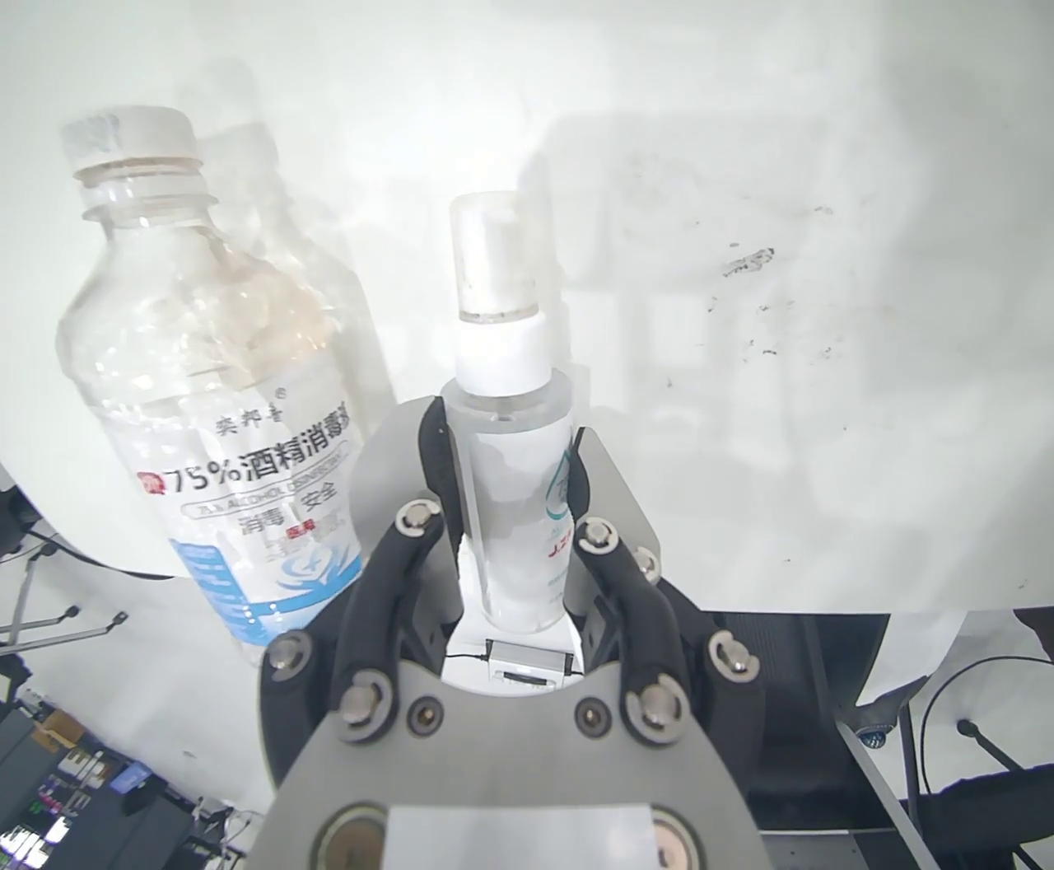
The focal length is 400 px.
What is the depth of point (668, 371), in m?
0.123
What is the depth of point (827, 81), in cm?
8.0
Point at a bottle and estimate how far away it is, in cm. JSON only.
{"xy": [506, 399], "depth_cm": 10.6}
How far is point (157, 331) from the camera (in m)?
0.094
